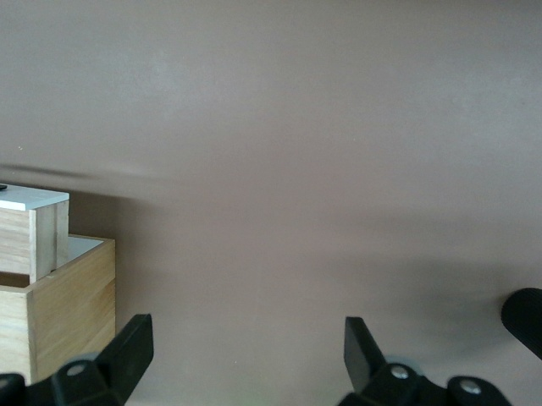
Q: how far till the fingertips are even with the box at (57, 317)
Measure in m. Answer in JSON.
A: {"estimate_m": 0.273}
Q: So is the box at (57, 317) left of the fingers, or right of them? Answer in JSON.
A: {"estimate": "left"}
